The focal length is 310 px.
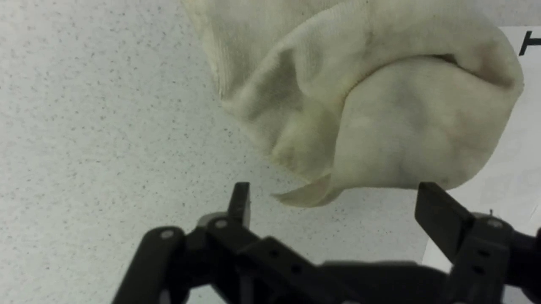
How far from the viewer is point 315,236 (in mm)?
306

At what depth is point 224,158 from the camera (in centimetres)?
24.5

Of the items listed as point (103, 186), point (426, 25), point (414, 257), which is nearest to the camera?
point (426, 25)

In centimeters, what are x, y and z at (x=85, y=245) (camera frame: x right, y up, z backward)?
(-15.0, -7.5, -25.0)

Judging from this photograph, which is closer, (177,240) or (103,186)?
(177,240)

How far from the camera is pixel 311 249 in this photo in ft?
1.026

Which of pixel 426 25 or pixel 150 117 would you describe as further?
pixel 150 117

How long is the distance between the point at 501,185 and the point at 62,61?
1.382 feet

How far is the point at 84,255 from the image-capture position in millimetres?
254

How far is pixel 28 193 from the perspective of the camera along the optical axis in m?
0.222

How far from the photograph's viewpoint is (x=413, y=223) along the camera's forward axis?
335 mm

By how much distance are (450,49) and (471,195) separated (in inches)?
8.69

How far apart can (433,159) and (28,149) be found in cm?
26.1

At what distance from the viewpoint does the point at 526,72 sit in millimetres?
278

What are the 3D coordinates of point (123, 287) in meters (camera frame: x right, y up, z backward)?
(-0.041, -0.037, -0.085)

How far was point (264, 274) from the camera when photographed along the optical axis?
0.086m

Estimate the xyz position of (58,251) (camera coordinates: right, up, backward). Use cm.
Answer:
(-17.0, -7.9, -24.7)

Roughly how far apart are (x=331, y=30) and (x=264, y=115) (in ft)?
0.250

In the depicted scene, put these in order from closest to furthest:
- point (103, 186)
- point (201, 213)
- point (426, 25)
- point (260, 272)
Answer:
point (260, 272) < point (426, 25) < point (103, 186) < point (201, 213)

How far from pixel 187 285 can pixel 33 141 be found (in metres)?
0.169

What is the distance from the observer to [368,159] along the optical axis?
7.33 inches

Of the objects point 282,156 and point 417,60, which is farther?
point 282,156

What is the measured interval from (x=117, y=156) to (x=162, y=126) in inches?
1.57
